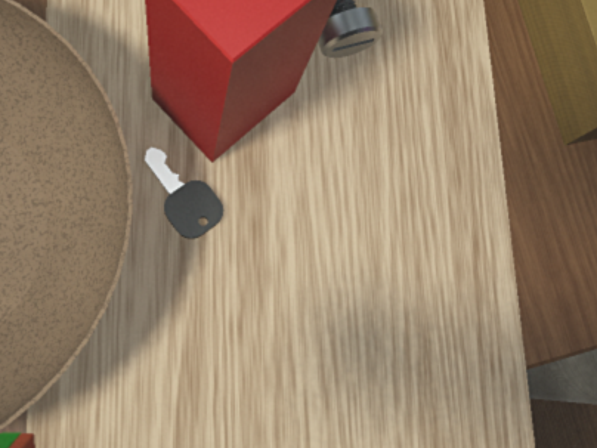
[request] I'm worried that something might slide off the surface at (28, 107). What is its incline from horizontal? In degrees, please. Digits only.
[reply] 46
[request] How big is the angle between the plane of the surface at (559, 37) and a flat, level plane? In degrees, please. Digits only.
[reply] 90
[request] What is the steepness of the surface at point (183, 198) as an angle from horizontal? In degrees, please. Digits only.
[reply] 0
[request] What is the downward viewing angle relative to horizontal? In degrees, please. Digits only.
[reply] 76
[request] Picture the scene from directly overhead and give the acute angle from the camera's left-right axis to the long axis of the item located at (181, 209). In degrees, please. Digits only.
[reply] 52
